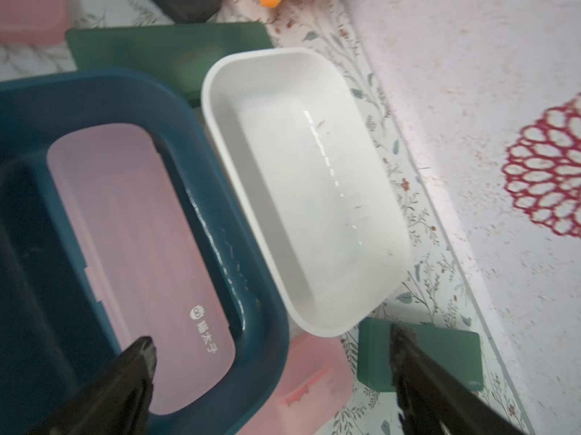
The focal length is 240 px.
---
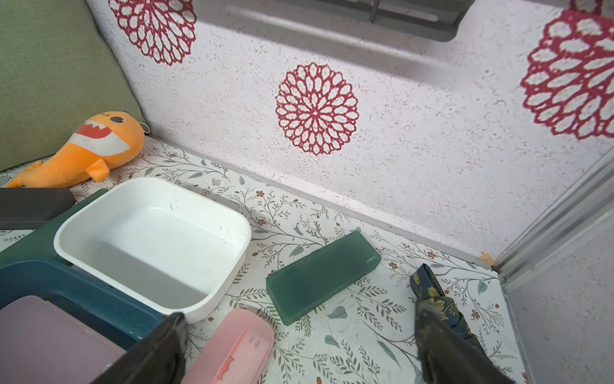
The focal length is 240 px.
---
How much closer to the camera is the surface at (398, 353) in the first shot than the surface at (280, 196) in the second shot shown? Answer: 17.0 inches
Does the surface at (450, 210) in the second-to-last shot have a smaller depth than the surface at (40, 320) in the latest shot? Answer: No
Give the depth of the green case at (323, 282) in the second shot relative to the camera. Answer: Roughly 14.9 inches
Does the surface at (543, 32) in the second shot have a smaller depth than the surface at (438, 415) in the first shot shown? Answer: No
